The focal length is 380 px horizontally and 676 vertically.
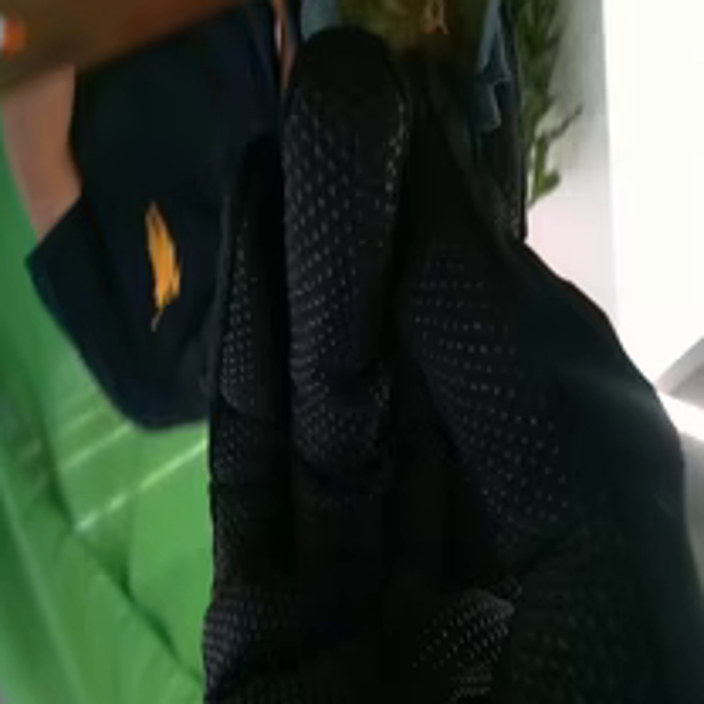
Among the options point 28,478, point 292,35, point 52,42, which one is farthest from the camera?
point 28,478

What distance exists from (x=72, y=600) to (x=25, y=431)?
1.097 feet

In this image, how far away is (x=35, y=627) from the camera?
1165 mm

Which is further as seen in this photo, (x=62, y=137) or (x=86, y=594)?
(x=86, y=594)

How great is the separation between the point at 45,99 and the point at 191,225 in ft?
0.663

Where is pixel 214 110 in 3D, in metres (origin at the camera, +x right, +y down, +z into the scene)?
(-0.208, -0.207, 0.583)

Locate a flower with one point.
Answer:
(421, 5)

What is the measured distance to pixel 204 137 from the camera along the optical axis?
587 millimetres

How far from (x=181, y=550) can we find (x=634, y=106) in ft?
9.652

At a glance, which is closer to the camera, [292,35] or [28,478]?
[292,35]

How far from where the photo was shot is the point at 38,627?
116.9cm

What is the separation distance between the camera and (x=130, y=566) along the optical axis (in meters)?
1.250

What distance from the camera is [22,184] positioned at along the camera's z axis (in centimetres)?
55.7

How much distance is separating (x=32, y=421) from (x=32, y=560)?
0.800 ft

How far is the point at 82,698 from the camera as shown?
1.241m

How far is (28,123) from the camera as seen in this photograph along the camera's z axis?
531mm

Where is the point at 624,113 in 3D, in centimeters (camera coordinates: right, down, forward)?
(174.5, -86.0, 240.0)

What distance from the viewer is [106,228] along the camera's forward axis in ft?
1.915
